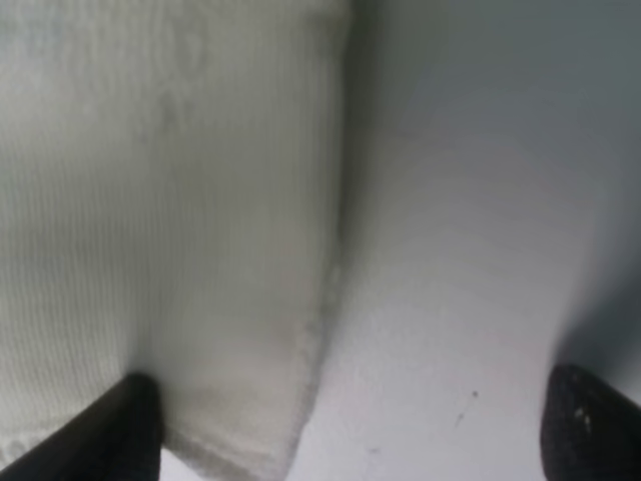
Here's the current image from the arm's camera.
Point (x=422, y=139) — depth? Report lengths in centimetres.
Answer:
10.2 cm
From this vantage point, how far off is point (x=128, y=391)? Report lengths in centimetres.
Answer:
10.8 cm
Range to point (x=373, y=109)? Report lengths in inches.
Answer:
4.0 in
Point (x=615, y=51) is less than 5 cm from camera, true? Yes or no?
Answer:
no
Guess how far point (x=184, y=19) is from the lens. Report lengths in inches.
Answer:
3.8 in
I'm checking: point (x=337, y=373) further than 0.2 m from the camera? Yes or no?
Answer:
no
